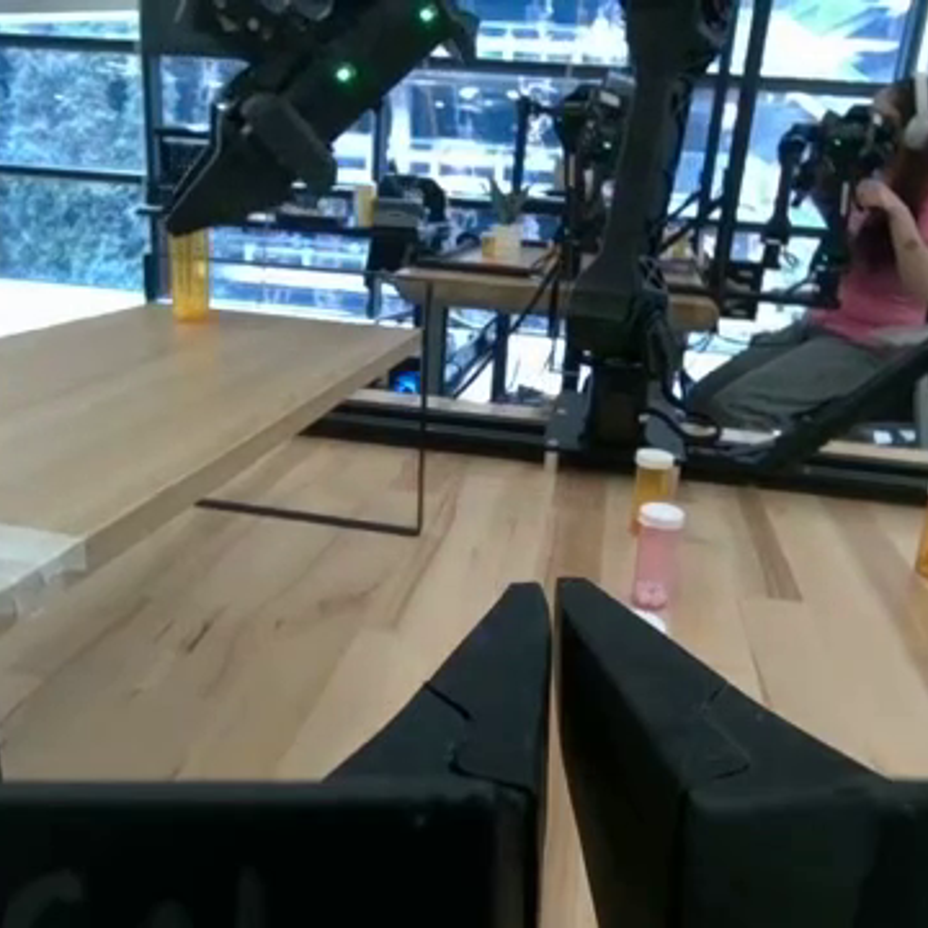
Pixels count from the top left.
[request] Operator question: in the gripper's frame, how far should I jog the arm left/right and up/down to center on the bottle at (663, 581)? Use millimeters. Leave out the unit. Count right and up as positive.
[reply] [108, -185]
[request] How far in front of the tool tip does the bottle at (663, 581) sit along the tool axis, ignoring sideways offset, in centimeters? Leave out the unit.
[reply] 36.8
